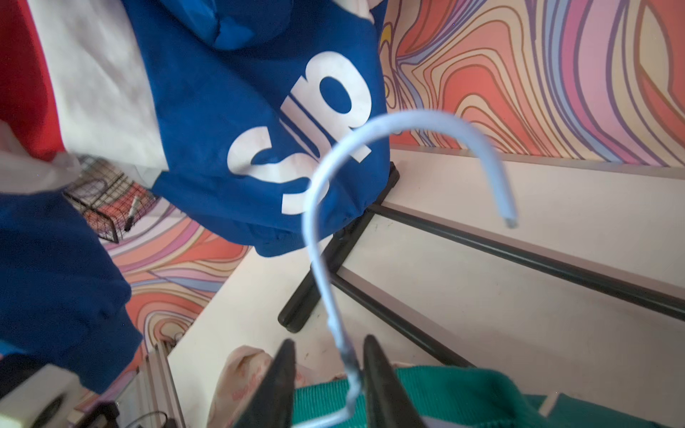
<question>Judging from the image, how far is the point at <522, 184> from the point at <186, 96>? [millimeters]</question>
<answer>491</answer>
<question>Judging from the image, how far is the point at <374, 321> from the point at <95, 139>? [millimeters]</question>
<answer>392</answer>
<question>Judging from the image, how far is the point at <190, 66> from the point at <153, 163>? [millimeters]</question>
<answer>80</answer>
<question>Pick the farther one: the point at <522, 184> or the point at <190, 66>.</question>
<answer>point at <522, 184></answer>
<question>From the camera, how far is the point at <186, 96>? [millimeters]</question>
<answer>195</answer>
